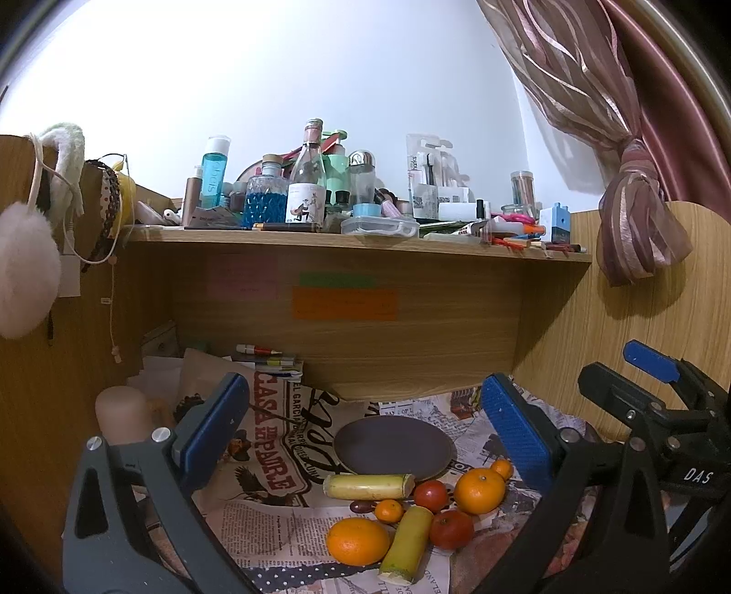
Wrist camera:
1. In this photo, does the spot at pixel [326, 157] lie less than 10 inches from the point the shot was taken from?
Nope
2. In terms of distance to the camera, which is greater: the spot at pixel [207, 145] or the spot at pixel [293, 137]?
The spot at pixel [293, 137] is further away.
3. Looking at this photo, what's the depth of the spot at pixel [574, 270]?
It's roughly 16.9 inches from the lens.
